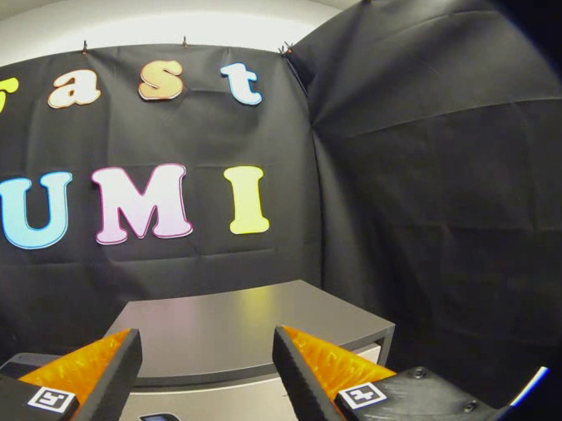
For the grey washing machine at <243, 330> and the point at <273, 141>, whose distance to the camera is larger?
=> The point at <273, 141>
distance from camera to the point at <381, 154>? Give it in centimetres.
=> 92.0 centimetres
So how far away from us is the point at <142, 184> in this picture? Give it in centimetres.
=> 89.4 centimetres
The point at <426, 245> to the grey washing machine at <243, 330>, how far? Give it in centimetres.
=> 70.2 centimetres
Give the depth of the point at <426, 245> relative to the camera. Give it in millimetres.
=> 804 millimetres
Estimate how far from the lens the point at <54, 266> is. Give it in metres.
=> 0.686 metres
